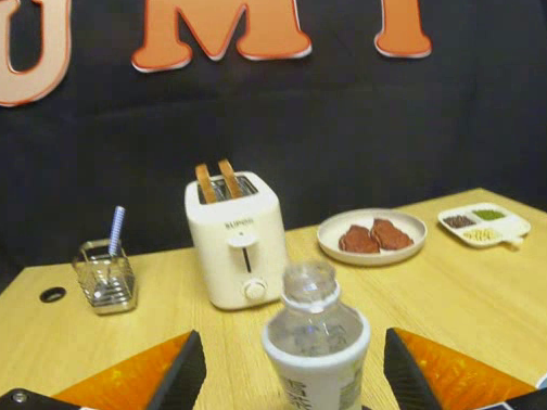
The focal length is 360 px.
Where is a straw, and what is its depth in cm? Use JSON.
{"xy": [118, 217], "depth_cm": 53.2}
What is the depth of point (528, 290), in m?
0.42
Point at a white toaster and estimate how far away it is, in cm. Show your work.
Pixel: (234, 225)
Endpoints: (196, 249), (283, 231)
Size in pixels = sqrt((283 - 196)^2 + (249 - 231)^2) = 89 px
True size ≈ 11.7 cm
Depth = focal length * true size / size in pixels = 360 * 11.7 / 89 = 47.3 cm
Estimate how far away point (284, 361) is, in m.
0.16
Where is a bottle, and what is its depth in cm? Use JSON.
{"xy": [316, 336], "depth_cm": 16.2}
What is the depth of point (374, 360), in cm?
34.4
